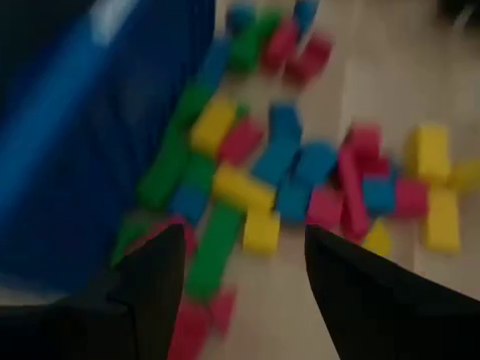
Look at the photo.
forward reach from the gripper tips to the small yellow block seen at 262,222: 17 centimetres
the yellow brick seen at 443,217 ahead of fingertips along the gripper's pointing direction: 18 centimetres
fingertip-to-yellow brick seen at 443,217 lateral offset: 21 centimetres to the right
end effector tip to the red block seen at 242,140 distance: 25 centimetres
lateral correction for the small yellow block seen at 262,222: 3 centimetres to the right
